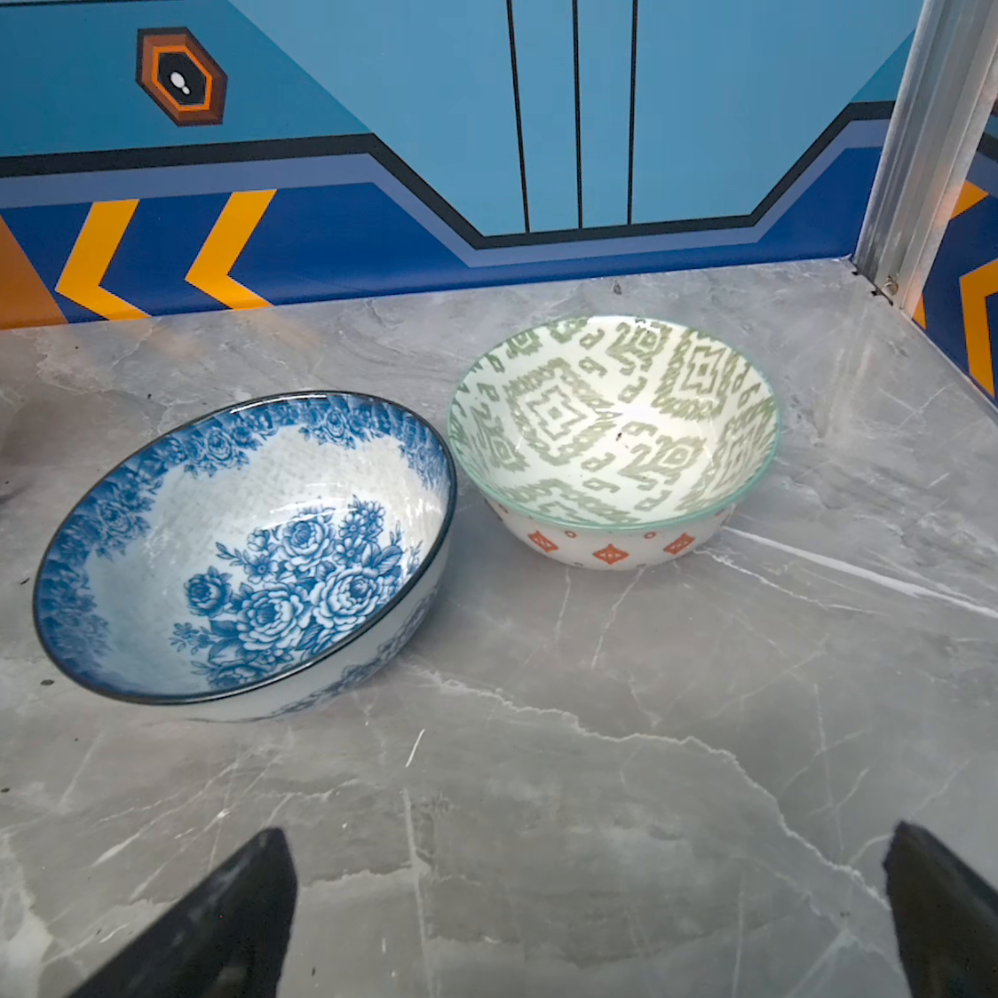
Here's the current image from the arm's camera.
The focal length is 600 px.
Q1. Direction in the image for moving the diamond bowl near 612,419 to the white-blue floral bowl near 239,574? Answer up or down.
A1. Down

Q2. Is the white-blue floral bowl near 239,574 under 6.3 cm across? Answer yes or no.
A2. No

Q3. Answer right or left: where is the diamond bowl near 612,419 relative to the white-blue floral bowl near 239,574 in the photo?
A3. Right

